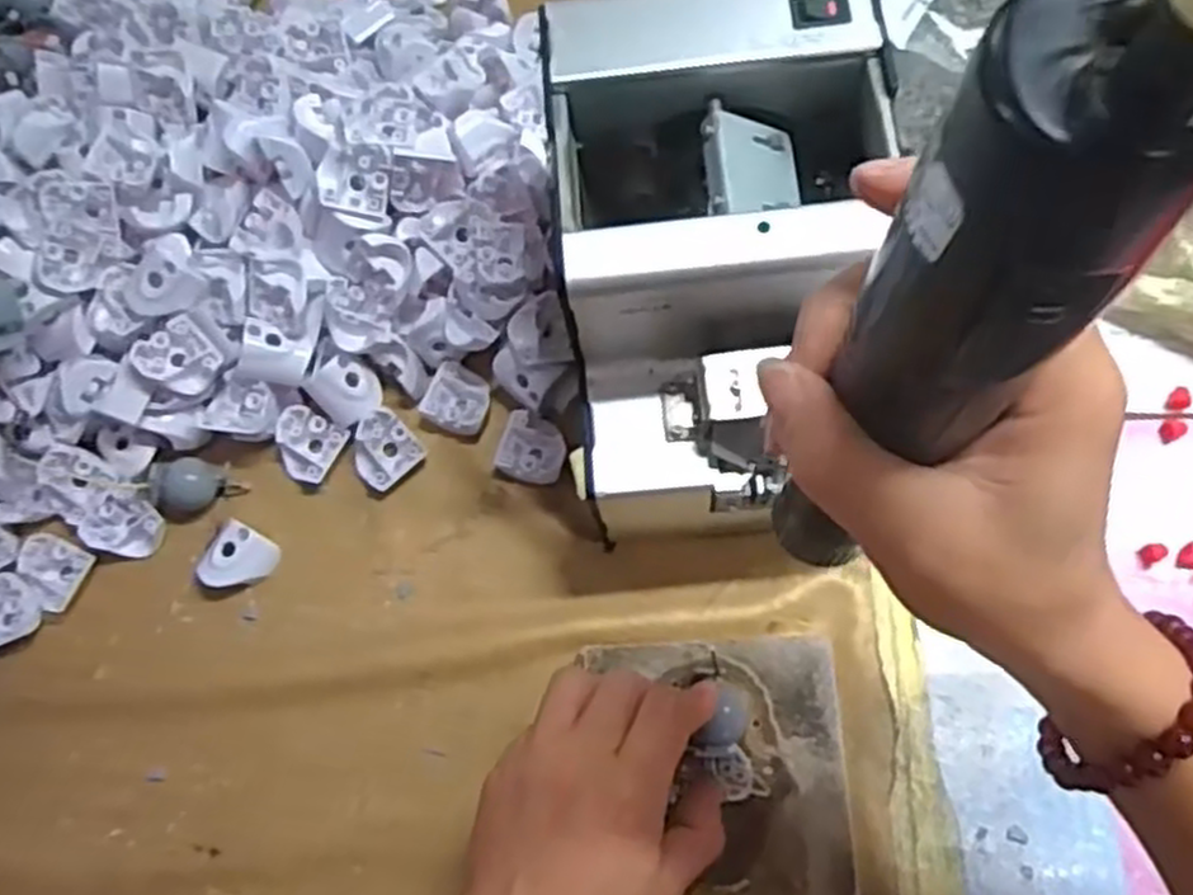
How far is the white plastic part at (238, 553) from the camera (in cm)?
45.0
